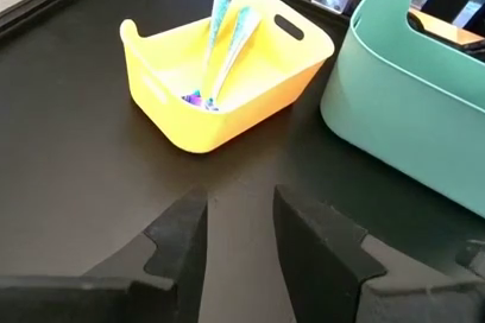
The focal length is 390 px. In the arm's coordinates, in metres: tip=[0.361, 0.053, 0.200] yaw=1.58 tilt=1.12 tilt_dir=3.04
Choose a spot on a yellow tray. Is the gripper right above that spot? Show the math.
Yellow tray: at (279, 61)
Going straight down, the gripper lands: below the picture
Gap right in the picture: about 0.118 m
Gap up in the picture: about 0.318 m
Picture right, in the arm's axes = (cos(yaw), sin(yaw)) = (cos(1.58), sin(1.58)) = (-0.009, 1.000)
Picture up, in the arm's axes = (-sin(yaw), cos(yaw)) = (-1.000, -0.009)
Move = gap right * picture right + gap up * picture up = 0.118 * (-0.009, 1.000) + 0.318 * (-1.000, -0.009) = (-0.319, 0.115) m
Goal = tip + move = (0.361, 0.053) + (-0.319, 0.115) = (0.042, 0.168) m
Distance to move = sqrt((-0.319)^2 + 0.115^2) = 0.339 m
Lined up (within 0.02 m)? 0.339 >= 0.02, so no
